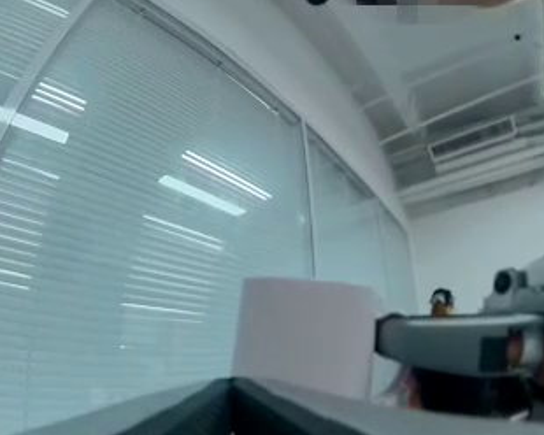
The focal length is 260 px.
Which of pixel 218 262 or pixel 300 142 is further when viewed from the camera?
pixel 300 142

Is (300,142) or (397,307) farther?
(397,307)

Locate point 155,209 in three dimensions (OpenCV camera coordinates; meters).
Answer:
(-0.316, -0.027, 0.678)

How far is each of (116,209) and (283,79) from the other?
4.658ft

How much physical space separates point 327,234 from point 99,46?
4.361ft

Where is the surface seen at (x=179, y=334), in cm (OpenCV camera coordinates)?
(-23.6, 30.8, 62.2)

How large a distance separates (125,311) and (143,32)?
997 millimetres

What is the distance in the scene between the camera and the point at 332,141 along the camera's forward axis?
6.415ft

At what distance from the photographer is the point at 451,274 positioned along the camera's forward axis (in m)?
3.122

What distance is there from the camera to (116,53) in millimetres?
714

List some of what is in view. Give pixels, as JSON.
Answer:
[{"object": "cup", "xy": [306, 332]}]

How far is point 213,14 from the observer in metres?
1.249

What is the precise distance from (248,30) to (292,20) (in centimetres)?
106.6

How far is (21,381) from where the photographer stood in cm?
29.8

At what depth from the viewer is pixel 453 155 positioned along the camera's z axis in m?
2.873

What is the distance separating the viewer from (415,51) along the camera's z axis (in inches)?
94.61

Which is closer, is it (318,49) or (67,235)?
(67,235)

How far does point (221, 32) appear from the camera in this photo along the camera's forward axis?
4.127ft
